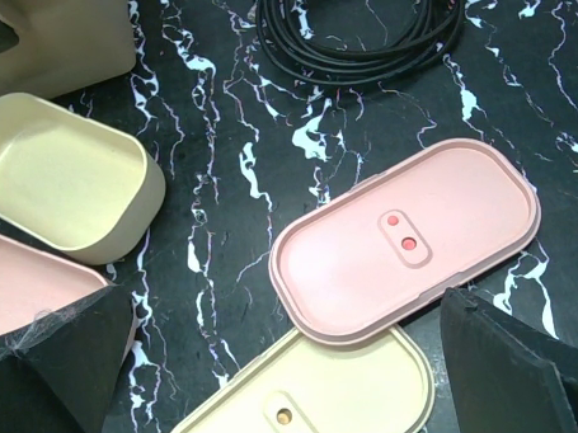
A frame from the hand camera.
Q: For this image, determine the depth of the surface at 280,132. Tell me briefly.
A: The surface at 280,132 is at a depth of 0.453 metres.
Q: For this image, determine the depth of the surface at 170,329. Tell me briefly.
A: The surface at 170,329 is at a depth of 0.404 metres.
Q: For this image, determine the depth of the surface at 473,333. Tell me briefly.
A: The surface at 473,333 is at a depth of 0.117 metres.
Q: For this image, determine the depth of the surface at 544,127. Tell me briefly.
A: The surface at 544,127 is at a depth of 0.397 metres.
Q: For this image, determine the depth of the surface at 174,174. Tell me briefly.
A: The surface at 174,174 is at a depth of 0.461 metres.
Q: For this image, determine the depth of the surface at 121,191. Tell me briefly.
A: The surface at 121,191 is at a depth of 0.459 metres.
